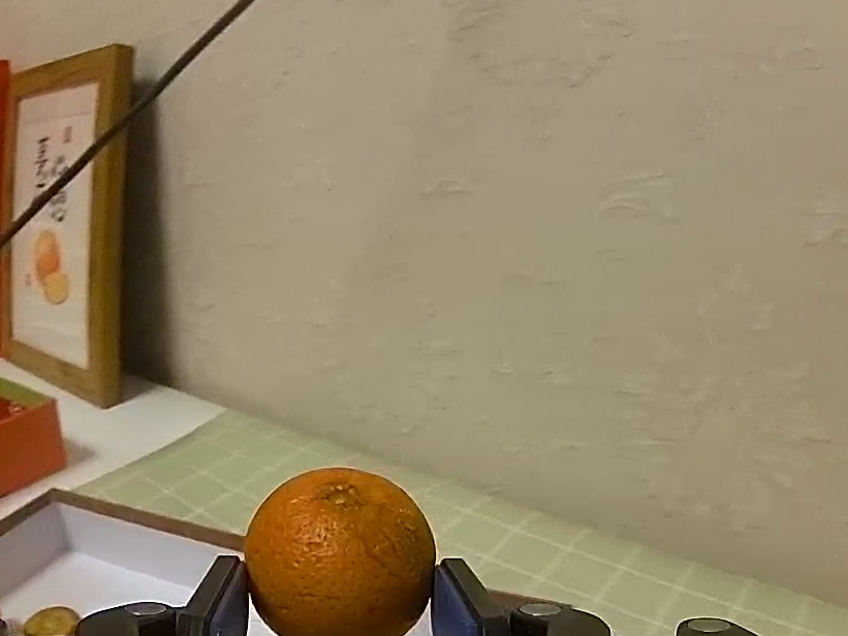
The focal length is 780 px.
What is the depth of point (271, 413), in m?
0.704
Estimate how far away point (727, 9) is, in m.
0.355
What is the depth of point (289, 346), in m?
0.662
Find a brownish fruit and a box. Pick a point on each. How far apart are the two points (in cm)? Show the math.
Brownish fruit: pixel (339, 550), depth ≈ 13.1 cm
Box: pixel (6, 428), depth ≈ 54.9 cm
Difference in the image plane ≈ 25.6 cm
Depth difference = 54.9 − 13.1 = 41.8 cm
Straight-line distance = √(difference in the image plane² + depth difference²) = √(25.6² + 41.8²) = 49.0 cm
